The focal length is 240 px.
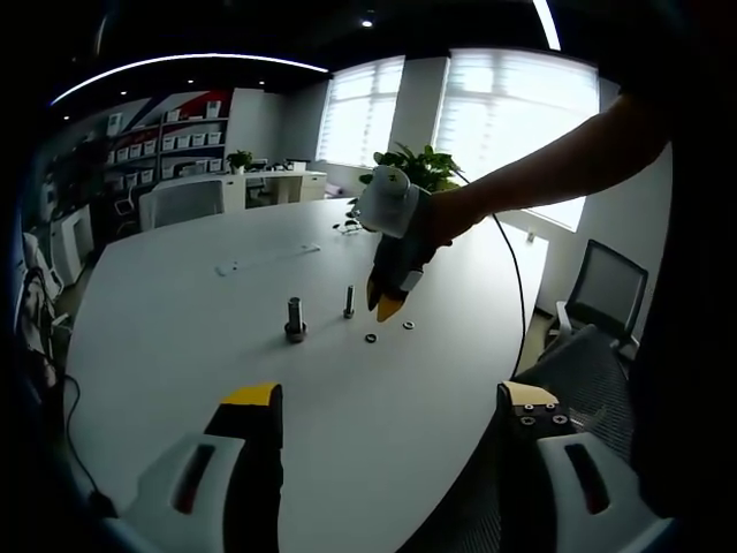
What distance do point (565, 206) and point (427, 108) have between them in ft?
6.028

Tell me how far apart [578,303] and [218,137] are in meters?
5.457

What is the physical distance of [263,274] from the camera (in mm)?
508

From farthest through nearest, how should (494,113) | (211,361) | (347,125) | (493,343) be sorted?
(347,125) → (494,113) → (493,343) → (211,361)

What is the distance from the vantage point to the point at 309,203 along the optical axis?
1222 millimetres

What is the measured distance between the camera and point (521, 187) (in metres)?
0.253

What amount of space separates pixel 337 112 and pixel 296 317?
13.697 ft

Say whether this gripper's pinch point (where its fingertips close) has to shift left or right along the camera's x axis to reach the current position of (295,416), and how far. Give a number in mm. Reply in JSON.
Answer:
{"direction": "left", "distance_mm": 107}

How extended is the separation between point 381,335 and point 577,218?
2.256m

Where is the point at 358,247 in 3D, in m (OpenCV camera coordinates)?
(-0.075, -0.107, 0.747)

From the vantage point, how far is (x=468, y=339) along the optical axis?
1.397ft

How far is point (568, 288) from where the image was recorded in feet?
5.956

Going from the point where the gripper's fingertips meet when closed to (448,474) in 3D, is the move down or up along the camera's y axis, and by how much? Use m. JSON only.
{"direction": "down", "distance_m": 0.156}

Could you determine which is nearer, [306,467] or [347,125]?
[306,467]

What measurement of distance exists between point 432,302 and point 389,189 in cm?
33.1

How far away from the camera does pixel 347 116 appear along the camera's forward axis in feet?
10.521

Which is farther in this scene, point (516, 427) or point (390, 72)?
point (390, 72)

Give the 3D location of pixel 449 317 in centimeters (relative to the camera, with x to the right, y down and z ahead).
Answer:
(13.6, 7.3, 48.3)

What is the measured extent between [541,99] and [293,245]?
2.555 m

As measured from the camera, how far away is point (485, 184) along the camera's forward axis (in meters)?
0.275

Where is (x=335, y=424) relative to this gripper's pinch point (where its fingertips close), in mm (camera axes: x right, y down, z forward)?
(-59, 108, 130)

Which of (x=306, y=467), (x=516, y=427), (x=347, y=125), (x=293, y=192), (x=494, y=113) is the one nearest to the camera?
(x=516, y=427)

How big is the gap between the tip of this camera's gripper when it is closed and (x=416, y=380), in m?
0.231

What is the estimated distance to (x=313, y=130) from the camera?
3.772 metres

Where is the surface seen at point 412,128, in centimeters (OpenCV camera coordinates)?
(35.2, -182.1, 247.9)

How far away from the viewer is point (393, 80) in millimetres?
2517

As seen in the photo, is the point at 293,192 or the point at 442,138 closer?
the point at 442,138
